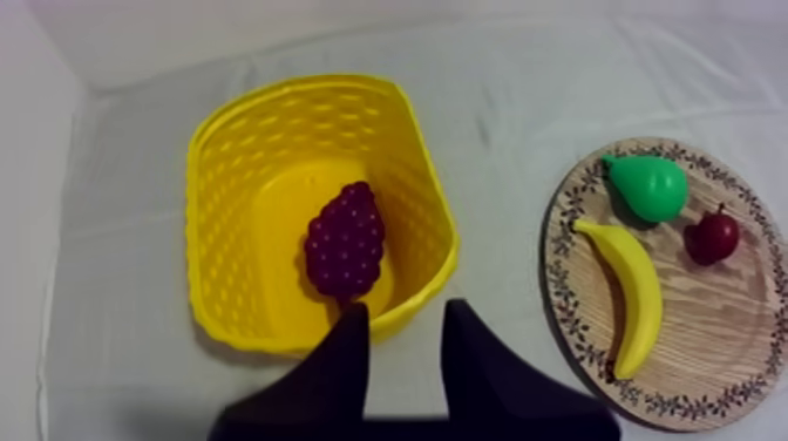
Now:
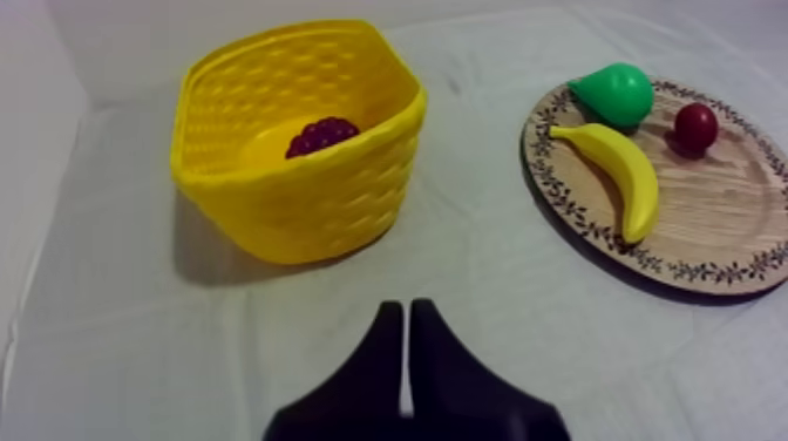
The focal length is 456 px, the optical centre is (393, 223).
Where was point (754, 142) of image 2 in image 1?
[767, 248]
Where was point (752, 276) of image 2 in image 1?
[715, 412]
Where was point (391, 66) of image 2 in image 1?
[422, 174]
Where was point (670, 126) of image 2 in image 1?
[693, 218]
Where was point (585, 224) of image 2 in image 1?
[584, 347]
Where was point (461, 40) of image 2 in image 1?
[495, 58]
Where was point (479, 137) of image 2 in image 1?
[500, 215]
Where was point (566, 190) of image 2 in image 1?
[575, 303]
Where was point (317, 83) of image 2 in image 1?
[335, 131]
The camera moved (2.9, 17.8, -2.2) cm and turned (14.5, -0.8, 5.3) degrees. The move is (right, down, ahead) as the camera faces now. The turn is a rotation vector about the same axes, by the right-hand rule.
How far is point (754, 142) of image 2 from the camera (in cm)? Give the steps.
Same point in image 1: (767, 248)
Lens distortion: too large to triangulate
Estimated depth: about 39.5 cm
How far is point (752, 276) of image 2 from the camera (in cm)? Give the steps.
Same point in image 1: (715, 412)
Lens distortion: too large to triangulate
Estimated depth: about 28.6 cm
